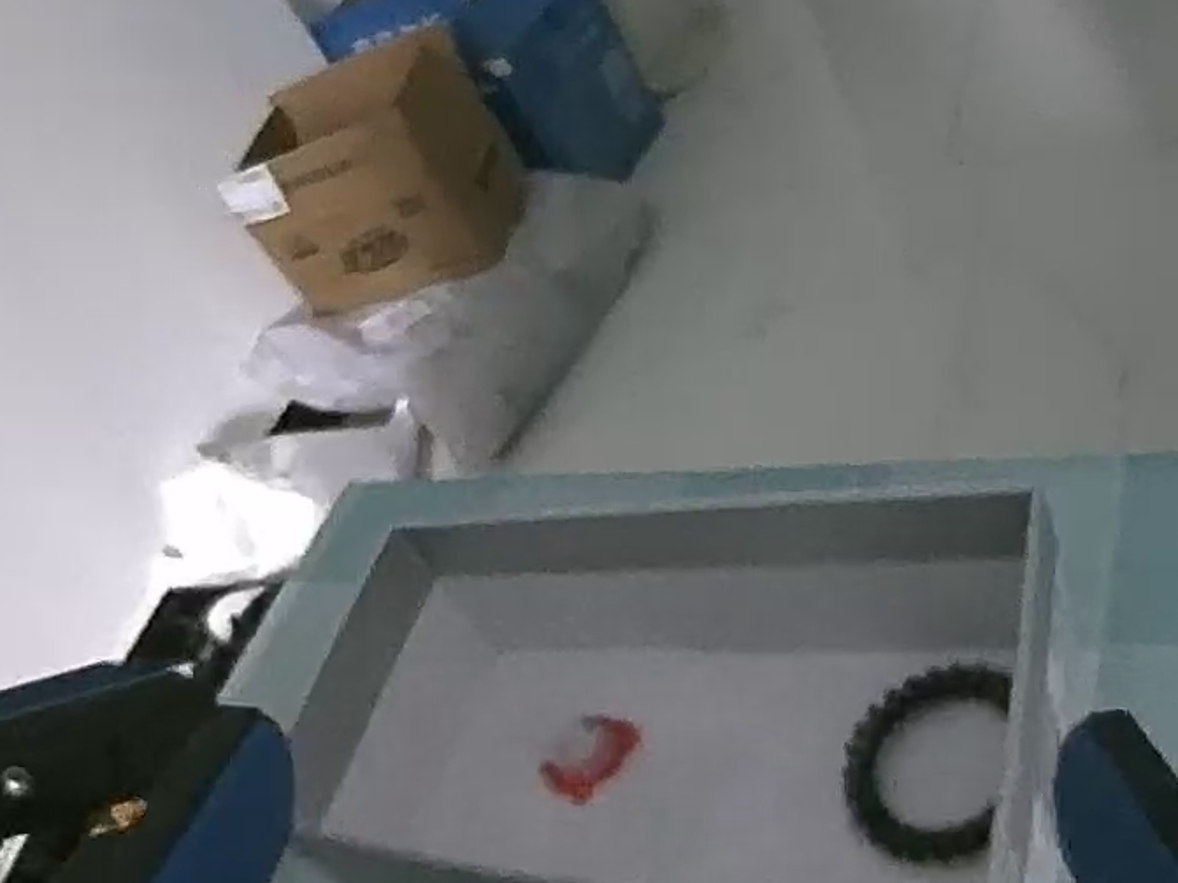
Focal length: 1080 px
If the grey box near x=741, y=634 stays put, does the cardboard box near x=381, y=183 need a nudge closer to the camera or farther from the camera to meet it? closer
in this photo, which way does the grey box near x=741, y=634 have to slide to end up at the cardboard box near x=381, y=183: right or left? left
Based on the photo, is the cardboard box near x=381, y=183 too wide to grip with fingers that open to 13 cm? yep
